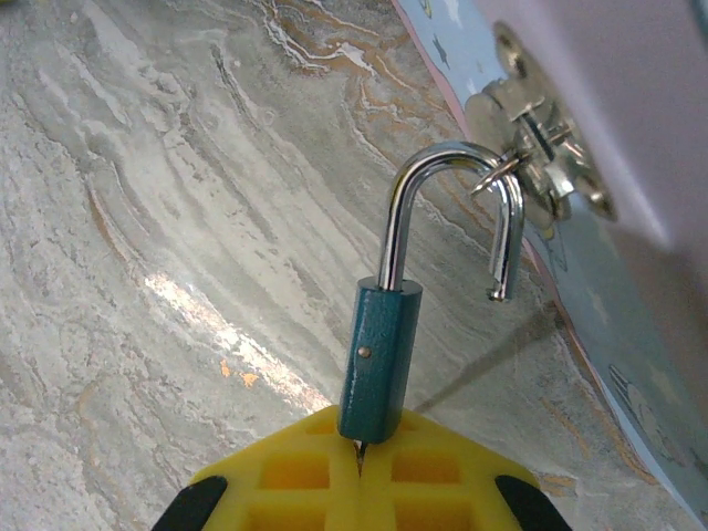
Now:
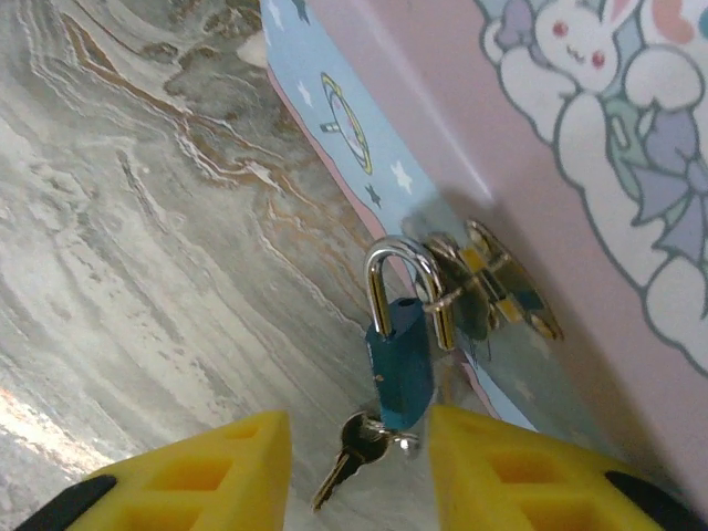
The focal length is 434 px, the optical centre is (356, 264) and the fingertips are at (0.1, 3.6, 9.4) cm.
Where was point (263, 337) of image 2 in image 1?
[355, 239]
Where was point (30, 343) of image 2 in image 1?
[150, 238]
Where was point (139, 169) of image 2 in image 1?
[231, 63]
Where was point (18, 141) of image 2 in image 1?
[128, 45]
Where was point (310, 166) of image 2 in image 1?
[408, 42]
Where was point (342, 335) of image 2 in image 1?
[442, 240]
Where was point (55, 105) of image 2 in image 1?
[155, 4]
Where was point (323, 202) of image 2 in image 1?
[424, 85]
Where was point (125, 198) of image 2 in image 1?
[219, 95]
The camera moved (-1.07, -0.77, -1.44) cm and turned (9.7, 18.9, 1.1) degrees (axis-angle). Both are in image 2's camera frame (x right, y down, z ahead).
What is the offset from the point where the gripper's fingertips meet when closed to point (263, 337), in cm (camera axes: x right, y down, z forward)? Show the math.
Same point in image 1: (355, 239)
Lens distortion: small
Without the rotation = (355, 239) rotated by (-9.7, -18.9, -1.1) degrees = (206, 316)
Parallax in x = 206 - 263 = -57 px
Pixels from centre = 206 - 356 = -150 px
Depth = (focal length * move right - pixels from centre * move ahead) / parallax = (434 * (-1.07) - (-150) * (-1.44)) / (-57) = (-464.38 - 216) / (-57) = -680.38 / (-57) = 11.9 cm
Right of the camera = (x - centre x) * depth / focal length = (263 - 356) * 11.9 / 434 = -2.6 cm
Down from the camera = (y - centre y) * depth / focal length = (337 - 264) * 11.9 / 434 = 2.0 cm
Offset = (right, down, depth) - fingertips = (-2.6, 2.0, 11.9) - (0.1, 3.6, 9.4) = (-2.7, -1.6, 2.5) cm
Between the fingers? no
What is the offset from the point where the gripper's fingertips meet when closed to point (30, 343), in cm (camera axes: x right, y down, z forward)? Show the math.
Same point in image 1: (150, 238)
Lens distortion: small
Without the rotation = (150, 238) rotated by (-9.7, -18.9, -1.1) degrees = (-69, 322)
Parallax in x = -69 - 30 = -99 px
Pixels from centre = -69 - 356 = -425 px
Depth = (focal length * move right - pixels from centre * move ahead) / parallax = (434 * (-1.07) - (-425) * (-1.44)) / (-99) = (-464.38 - 612) / (-99) = -1076.38 / (-99) = 10.9 cm
Right of the camera = (x - centre x) * depth / focal length = (30 - 356) * 10.9 / 434 = -8.2 cm
Down from the camera = (y - centre y) * depth / focal length = (343 - 264) * 10.9 / 434 = 2.0 cm
Offset = (right, down, depth) - fingertips = (-8.2, 2.0, 10.9) - (0.1, 3.6, 9.4) = (-8.3, -1.6, 1.5) cm
Between the fingers? no
